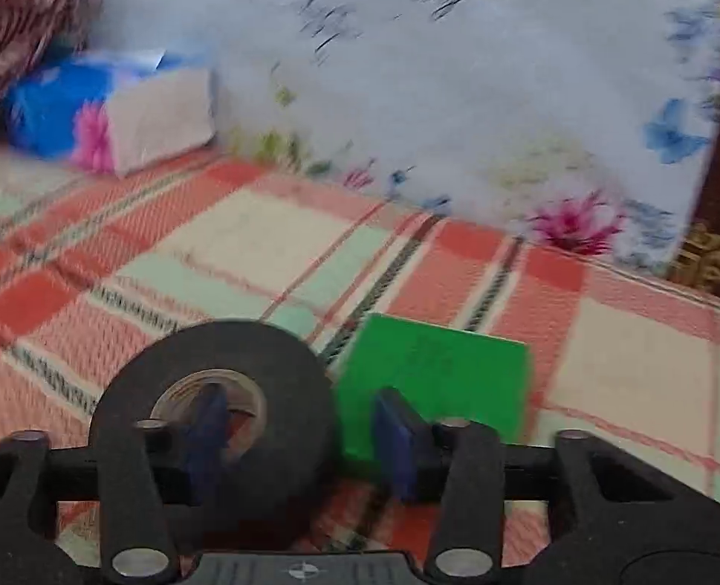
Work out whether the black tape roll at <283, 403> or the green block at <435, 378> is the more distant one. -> green block
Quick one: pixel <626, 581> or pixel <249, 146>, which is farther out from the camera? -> pixel <249, 146>
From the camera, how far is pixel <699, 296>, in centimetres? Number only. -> 27
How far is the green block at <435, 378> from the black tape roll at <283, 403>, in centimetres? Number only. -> 6
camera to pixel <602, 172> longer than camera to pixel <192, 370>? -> Yes
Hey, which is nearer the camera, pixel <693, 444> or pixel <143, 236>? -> pixel <693, 444>
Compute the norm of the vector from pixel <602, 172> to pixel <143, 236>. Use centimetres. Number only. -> 25
